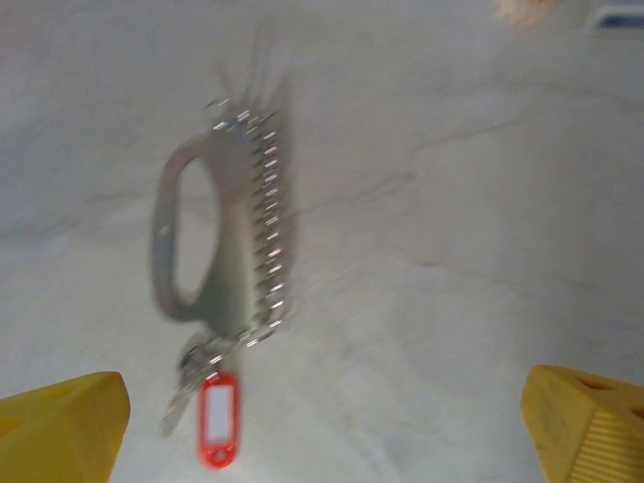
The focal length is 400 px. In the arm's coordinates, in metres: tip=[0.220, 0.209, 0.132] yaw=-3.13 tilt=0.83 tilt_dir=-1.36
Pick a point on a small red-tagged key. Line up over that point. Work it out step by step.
Small red-tagged key: at (217, 443)
Going straight down, the gripper lands at: (372, 388)
Offset right in the image: about -0.084 m
Offset up in the image: about -0.027 m
Image right, in the arm's axes = (cos(yaw), sin(yaw)) = (cos(-3.13), sin(-3.13)) = (-1.000, -0.012)
Image up, in the arm's axes = (-sin(yaw), cos(yaw)) = (0.012, -1.000)
Move = offset right * image right + offset up * image up = -0.084 * (-1.000, -0.012) + (-0.027) * (0.012, -1.000) = (0.084, 0.028) m
New position = tip + move = (0.220, 0.209) + (0.084, 0.028) = (0.304, 0.237) m
Length of the move = sqrt(0.084^2 + 0.028^2) = 0.089 m
Lined up to begin with (within 0.02 m)? 0.089 >= 0.02, so no
